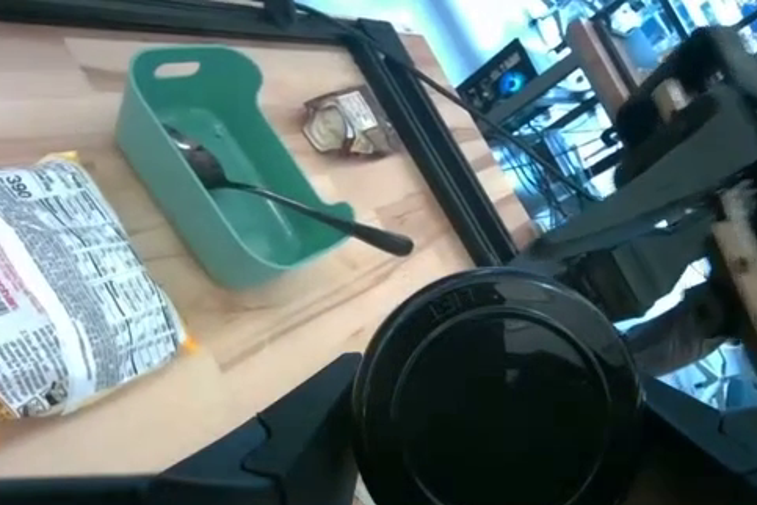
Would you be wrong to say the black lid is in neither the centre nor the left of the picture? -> no
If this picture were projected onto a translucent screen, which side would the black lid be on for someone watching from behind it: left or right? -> left
